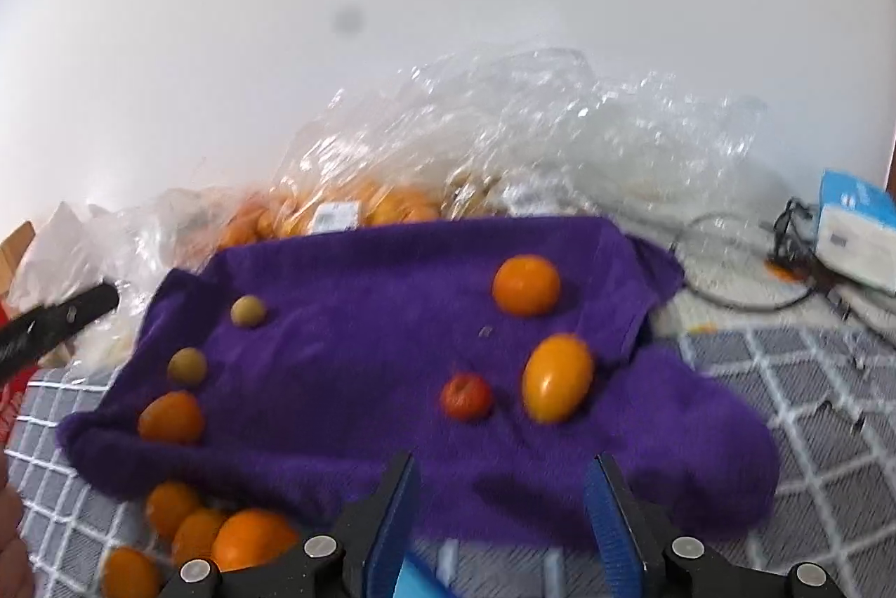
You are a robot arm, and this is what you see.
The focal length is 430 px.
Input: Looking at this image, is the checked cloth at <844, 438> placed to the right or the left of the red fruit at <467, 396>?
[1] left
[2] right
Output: [2] right
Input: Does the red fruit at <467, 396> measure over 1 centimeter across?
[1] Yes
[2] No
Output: [1] Yes
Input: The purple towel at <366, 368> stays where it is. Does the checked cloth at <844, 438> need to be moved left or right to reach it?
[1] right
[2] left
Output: [2] left
